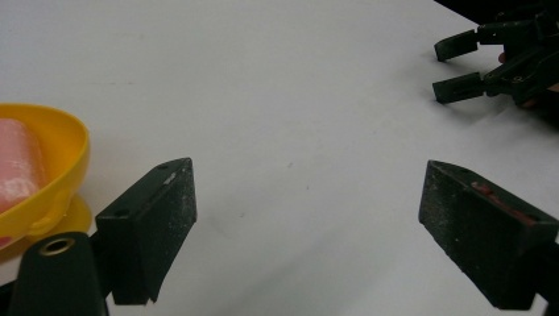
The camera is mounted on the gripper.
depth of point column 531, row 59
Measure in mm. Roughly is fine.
~237 mm.
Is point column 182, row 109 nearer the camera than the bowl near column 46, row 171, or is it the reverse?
The bowl near column 46, row 171.
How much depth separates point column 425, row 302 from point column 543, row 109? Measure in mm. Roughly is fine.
~138 mm.
